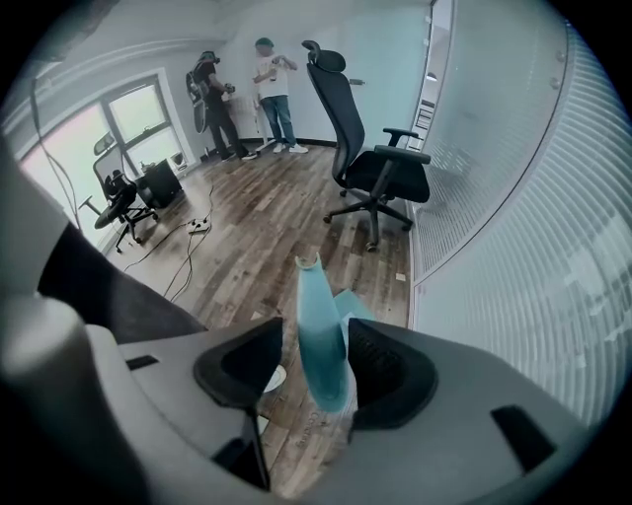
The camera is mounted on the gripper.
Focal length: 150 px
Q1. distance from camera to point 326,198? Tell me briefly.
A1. Seen from the camera, point 326,198 lies at a depth of 4.5 ft.

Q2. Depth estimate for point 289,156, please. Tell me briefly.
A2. Along the camera's viewing axis, point 289,156 is 6.5 ft out.

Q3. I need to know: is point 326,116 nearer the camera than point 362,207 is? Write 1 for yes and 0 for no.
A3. 0

